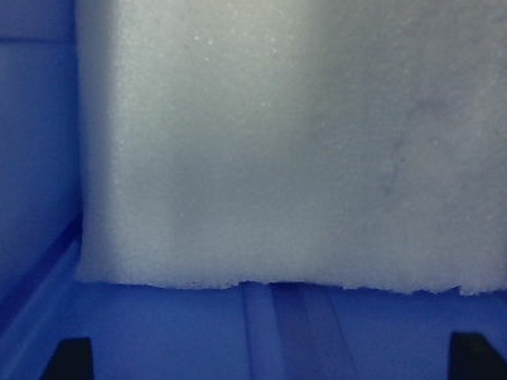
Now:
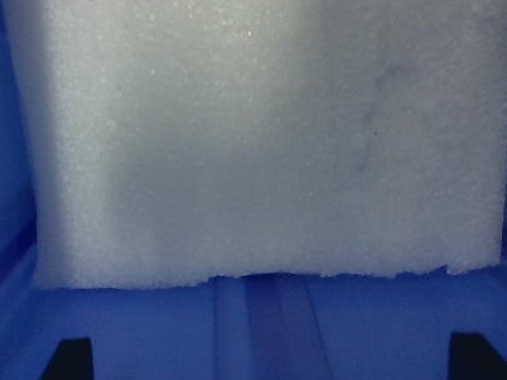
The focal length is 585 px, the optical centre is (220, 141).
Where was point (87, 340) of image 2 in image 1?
on the gripper
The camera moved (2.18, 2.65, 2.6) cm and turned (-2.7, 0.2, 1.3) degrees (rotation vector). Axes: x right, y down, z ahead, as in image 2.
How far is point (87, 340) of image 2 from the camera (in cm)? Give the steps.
Match in image 1: it moves with the camera, so can't triangulate
Depth by eye ≈ 14.3 cm
